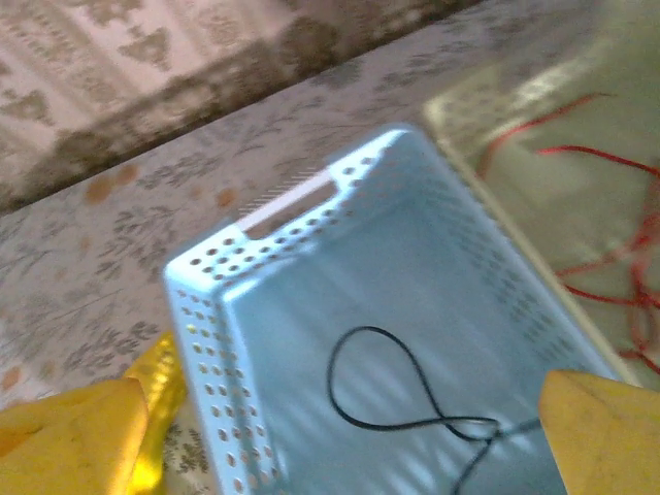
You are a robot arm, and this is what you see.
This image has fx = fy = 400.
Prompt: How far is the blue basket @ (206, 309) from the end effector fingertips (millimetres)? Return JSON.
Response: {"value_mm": 241}

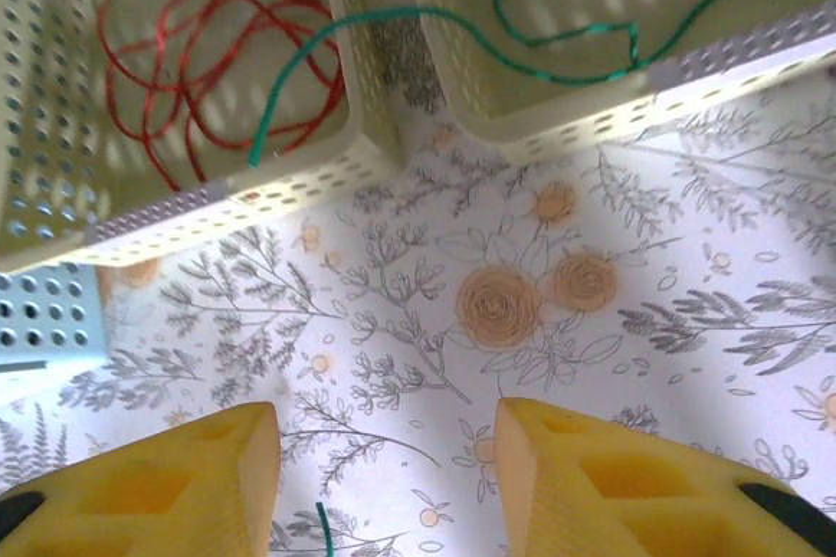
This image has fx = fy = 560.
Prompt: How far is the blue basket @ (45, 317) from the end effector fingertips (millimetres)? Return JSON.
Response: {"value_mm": 281}

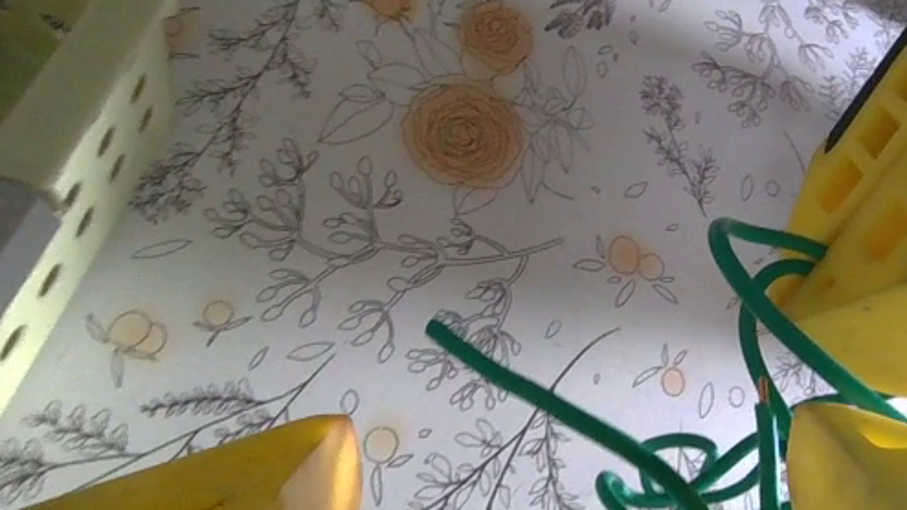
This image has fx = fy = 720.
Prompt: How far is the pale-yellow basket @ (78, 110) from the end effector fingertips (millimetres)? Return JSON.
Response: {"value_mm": 95}

